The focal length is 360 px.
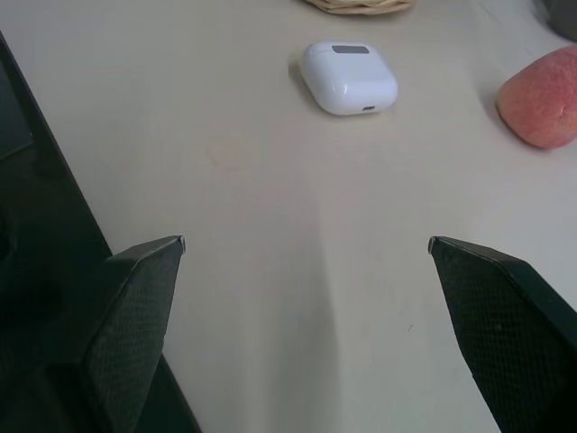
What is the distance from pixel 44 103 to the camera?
16.1 cm

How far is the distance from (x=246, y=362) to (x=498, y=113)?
0.256 m

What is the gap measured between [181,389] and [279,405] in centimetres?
3.4

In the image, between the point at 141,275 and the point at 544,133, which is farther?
the point at 544,133

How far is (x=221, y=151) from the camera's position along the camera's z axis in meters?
0.174

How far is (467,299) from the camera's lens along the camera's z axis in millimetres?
83

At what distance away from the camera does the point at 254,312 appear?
13.5 centimetres

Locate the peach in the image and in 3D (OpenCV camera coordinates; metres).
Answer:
[541,100], at (0.172, -0.077, 0.234)

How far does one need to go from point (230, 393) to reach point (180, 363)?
20mm

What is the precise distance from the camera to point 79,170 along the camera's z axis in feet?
0.487

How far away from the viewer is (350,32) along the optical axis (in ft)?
0.863

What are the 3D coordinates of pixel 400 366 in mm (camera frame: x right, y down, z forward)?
(46, 59, 139)

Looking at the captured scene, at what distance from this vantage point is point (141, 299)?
0.072 metres

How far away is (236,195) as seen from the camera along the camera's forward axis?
0.534 feet

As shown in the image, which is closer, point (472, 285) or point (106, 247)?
point (472, 285)

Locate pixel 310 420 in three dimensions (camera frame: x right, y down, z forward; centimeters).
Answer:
(0.9, 7.1, 12.2)

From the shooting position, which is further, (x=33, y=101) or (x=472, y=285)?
(x=33, y=101)

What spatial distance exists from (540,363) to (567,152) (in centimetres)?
27.2
